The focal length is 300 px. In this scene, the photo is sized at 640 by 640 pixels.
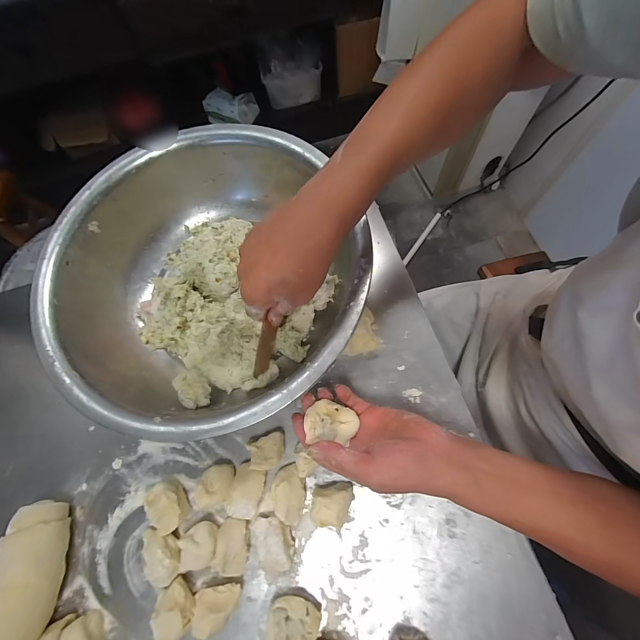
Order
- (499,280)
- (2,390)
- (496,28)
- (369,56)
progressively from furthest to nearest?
(369,56) → (499,280) → (2,390) → (496,28)

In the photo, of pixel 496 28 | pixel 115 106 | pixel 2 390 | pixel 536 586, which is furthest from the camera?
pixel 115 106

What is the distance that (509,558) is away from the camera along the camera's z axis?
1.049 ft

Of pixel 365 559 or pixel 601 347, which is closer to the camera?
pixel 601 347

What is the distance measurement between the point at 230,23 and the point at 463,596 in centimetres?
143.9

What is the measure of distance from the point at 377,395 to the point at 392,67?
129.8 centimetres

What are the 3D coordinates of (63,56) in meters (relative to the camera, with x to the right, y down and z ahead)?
(-0.886, -0.910, 1.043)

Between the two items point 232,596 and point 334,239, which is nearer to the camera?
point 334,239

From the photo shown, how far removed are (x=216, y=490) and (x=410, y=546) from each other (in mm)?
225

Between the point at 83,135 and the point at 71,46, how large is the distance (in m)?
0.312

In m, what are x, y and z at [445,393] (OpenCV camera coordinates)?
(0.159, 0.093, 0.383)

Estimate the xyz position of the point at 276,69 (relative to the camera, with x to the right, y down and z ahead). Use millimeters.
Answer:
(-184, -1050, 1265)

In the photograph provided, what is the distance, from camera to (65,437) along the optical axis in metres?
0.399

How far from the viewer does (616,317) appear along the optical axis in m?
0.241

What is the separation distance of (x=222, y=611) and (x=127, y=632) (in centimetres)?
11.3

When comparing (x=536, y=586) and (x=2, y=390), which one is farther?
(x=2, y=390)

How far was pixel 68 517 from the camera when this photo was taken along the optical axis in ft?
1.159

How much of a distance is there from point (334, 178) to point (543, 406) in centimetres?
38.5

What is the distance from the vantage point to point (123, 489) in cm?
37.0

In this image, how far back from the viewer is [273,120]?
4.794 ft

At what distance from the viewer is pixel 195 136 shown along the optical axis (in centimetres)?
40.7

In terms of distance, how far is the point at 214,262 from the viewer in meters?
0.394

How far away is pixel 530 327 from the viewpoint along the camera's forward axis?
0.390 metres
